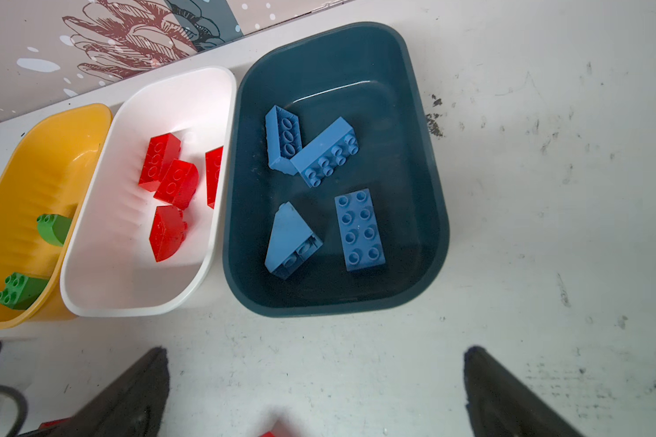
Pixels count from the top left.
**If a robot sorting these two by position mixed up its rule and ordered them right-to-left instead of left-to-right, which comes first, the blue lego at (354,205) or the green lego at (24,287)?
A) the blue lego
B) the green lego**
A

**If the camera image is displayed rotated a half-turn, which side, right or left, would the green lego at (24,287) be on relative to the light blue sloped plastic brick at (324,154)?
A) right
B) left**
A

